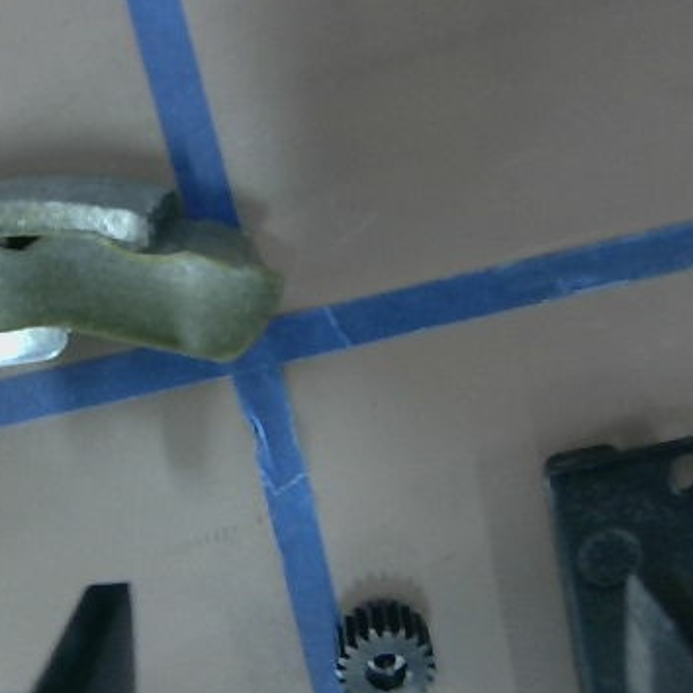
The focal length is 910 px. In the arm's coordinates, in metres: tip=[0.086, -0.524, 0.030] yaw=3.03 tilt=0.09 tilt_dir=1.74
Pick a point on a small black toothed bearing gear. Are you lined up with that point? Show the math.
Small black toothed bearing gear: pixel (384, 670)
Going straight down, the gripper lands at: (358, 511)
Gap right in the image ≈ 0.005 m
Gap up in the image ≈ -0.035 m
Image right, in the arm's axes = (cos(yaw), sin(yaw)) = (cos(3.03), sin(3.03)) = (-0.994, 0.111)
Image up, in the arm's axes = (-sin(yaw), cos(yaw)) = (-0.111, -0.994)
Move = gap right * image right + gap up * image up = 0.005 * (-0.994, 0.111) + (-0.035) * (-0.111, -0.994) = (-0.001, 0.035) m
New position = tip + move = (0.086, -0.524) + (-0.001, 0.035) = (0.085, -0.489) m
Length of the move = sqrt((-0.001)^2 + 0.035^2) = 0.035 m
Lined up (within 0.02 m)? 0.035 >= 0.02, so no
